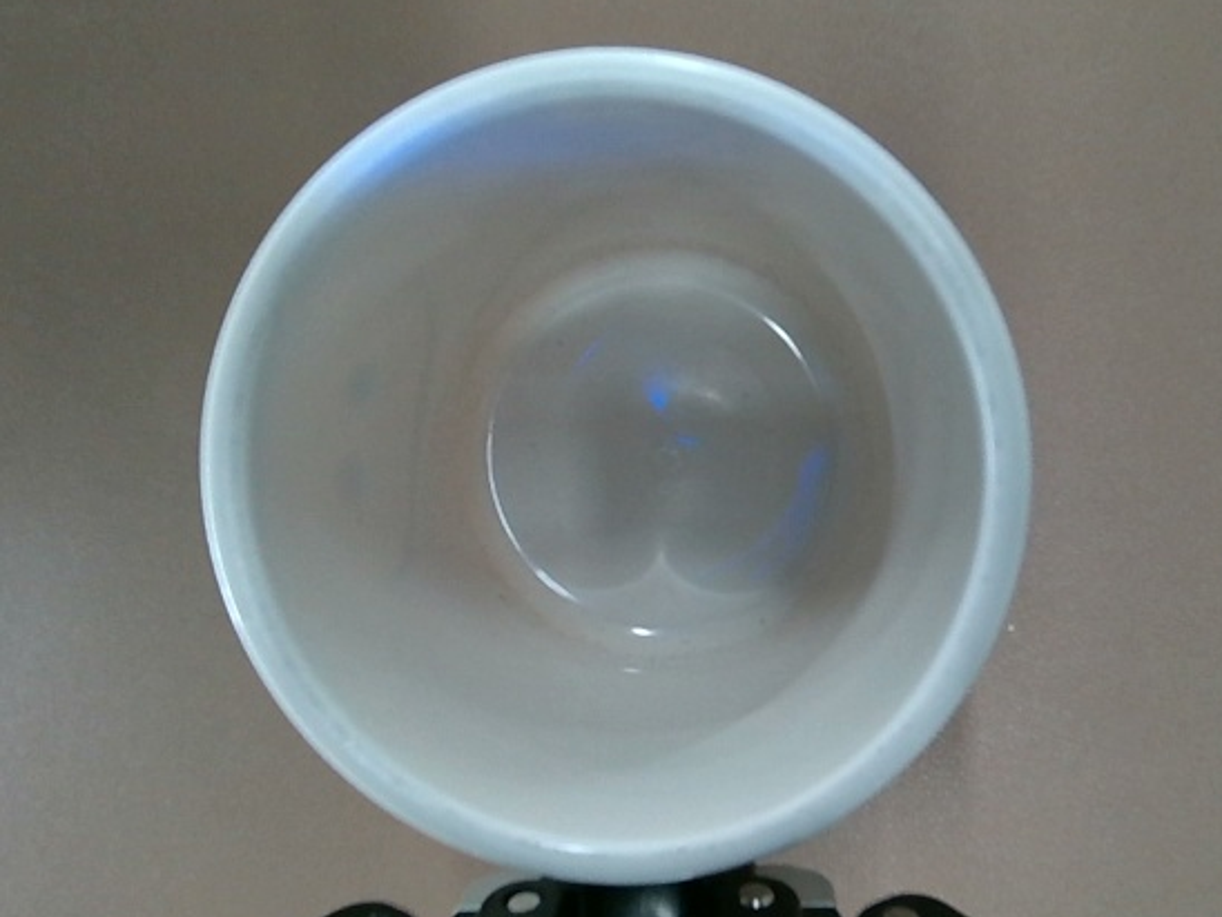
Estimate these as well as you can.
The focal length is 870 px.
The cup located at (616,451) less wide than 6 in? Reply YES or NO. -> YES
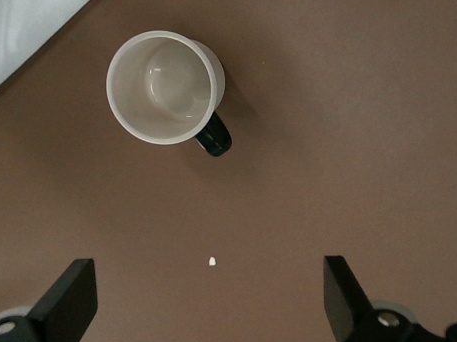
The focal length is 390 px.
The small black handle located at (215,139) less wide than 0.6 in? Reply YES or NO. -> NO
